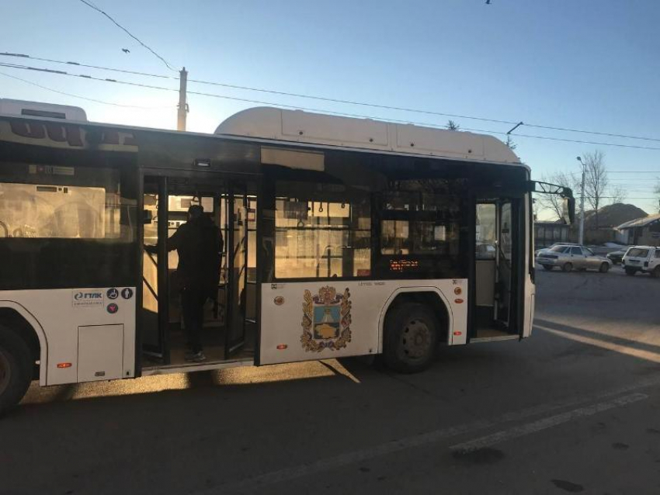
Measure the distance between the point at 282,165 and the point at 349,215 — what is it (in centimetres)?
101

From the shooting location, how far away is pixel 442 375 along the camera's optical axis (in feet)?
22.3

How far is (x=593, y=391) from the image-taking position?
244 inches

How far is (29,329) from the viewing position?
484 centimetres

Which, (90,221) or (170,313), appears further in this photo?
(170,313)

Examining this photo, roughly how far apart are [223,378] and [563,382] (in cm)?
441

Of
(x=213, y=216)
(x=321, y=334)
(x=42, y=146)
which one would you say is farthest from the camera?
(x=213, y=216)

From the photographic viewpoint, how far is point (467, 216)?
6855 millimetres

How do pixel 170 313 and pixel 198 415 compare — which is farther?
pixel 170 313

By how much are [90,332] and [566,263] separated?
98.7ft

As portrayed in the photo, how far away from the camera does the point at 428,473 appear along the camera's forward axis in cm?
393

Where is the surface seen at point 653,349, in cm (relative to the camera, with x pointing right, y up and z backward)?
(566, -179, -883)

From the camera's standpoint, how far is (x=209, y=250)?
6.24 meters

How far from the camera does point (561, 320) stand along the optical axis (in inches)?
468

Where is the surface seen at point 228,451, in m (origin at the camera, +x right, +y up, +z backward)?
(-0.86, -1.73, -4.27)

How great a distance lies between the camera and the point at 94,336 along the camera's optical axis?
16.4 feet

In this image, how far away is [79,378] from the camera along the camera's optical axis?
16.3 ft

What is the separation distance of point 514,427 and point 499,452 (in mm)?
670

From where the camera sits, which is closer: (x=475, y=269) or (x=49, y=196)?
(x=49, y=196)

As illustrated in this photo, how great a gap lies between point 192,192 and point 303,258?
239 centimetres

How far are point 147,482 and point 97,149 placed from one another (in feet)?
10.2

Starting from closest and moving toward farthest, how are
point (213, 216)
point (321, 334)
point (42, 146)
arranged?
point (42, 146) < point (321, 334) < point (213, 216)

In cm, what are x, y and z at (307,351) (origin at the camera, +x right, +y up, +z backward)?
(-26, -123, -596)
